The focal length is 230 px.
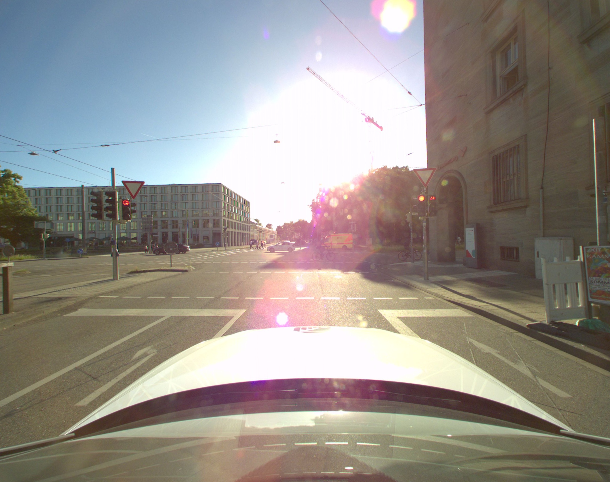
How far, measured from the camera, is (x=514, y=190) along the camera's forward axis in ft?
27.7

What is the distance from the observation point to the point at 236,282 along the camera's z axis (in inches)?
348

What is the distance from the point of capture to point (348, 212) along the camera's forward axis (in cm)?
4367

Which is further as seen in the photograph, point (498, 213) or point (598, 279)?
point (498, 213)

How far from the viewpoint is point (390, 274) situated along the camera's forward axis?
10.5 metres

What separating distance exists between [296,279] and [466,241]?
313 inches

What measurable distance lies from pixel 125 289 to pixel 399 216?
43030 millimetres

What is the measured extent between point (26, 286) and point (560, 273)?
51.5 feet

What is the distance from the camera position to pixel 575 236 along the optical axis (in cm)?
644

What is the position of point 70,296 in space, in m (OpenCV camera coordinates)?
(-6.77, 1.59, 6.46)

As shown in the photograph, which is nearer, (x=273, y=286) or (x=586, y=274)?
(x=586, y=274)

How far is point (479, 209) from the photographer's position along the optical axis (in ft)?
33.0

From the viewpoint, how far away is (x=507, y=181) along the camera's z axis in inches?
345

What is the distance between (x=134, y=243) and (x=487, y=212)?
9495 cm

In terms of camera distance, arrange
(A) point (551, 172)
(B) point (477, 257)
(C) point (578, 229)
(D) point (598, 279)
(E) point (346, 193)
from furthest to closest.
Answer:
1. (E) point (346, 193)
2. (B) point (477, 257)
3. (A) point (551, 172)
4. (C) point (578, 229)
5. (D) point (598, 279)

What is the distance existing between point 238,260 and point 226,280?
944 centimetres

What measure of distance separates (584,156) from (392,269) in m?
7.41

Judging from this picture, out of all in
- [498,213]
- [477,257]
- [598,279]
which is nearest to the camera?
[598,279]

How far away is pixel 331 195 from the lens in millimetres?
53209

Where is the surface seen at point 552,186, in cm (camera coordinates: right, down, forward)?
(748, -161, 701)

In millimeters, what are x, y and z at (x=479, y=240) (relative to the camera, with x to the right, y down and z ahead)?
(7239, 53, 9737)

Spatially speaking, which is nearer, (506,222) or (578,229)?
(578,229)

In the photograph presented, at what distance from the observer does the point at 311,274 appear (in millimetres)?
10685
